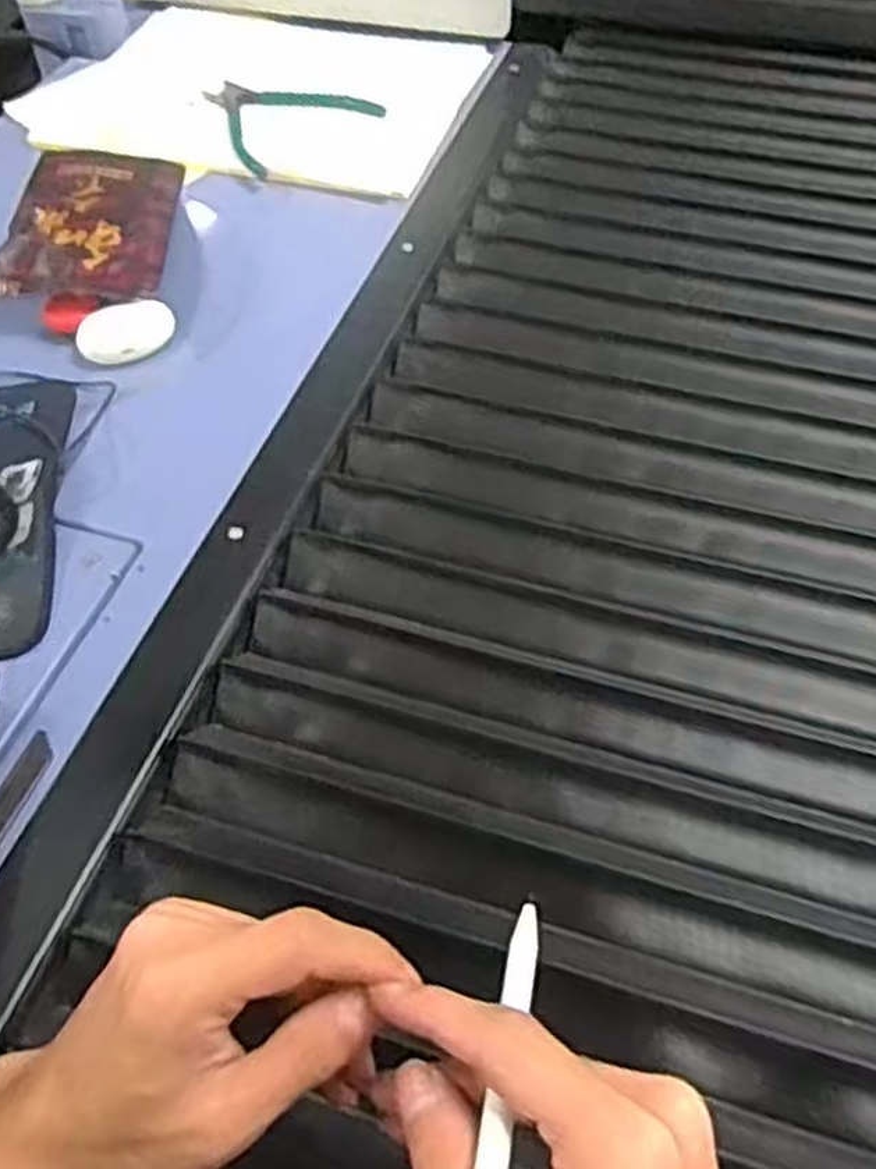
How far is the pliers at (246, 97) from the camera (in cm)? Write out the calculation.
Opposite edges: (220, 109), (387, 109)
Physical span across the view ≈ 13.1 cm
Span in pixels = 387 - 220 = 167 px
Focal length ≈ 1030 px
Distance = focal length × physical span / span in pixels = 1030 × 13.1 / 167 = 80.8 cm
